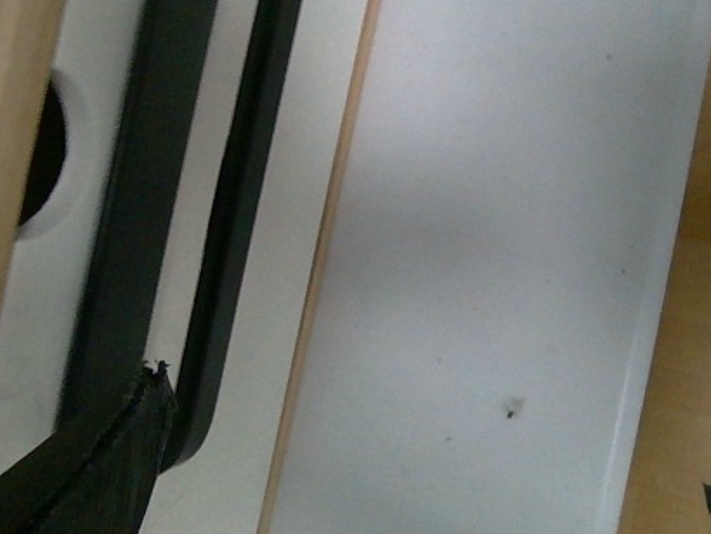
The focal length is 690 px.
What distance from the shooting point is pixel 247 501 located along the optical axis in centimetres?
32.3

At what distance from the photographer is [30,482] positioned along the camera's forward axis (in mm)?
76

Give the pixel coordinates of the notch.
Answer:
(44, 155)

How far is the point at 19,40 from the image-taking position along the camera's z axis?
0.14 meters

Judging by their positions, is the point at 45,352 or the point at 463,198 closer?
the point at 45,352

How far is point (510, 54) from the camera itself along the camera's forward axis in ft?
1.03

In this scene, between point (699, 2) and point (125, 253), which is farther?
point (699, 2)

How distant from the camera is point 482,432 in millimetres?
321

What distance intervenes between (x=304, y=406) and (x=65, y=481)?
10.86 inches

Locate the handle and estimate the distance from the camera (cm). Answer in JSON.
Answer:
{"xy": [245, 148], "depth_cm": 18.0}

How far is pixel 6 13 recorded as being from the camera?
140 mm

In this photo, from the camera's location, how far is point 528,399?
1.030 feet

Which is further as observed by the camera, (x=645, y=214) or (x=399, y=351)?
(x=399, y=351)

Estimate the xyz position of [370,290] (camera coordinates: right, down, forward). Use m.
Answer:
(0.007, 0.011, 0.337)

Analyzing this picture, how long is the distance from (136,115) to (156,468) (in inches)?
4.11

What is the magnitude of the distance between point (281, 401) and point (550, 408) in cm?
12.5

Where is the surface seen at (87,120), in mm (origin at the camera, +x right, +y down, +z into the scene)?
(-65, -36, 167)

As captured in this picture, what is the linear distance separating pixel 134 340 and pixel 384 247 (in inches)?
6.36

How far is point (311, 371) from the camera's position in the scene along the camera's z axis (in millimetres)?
347
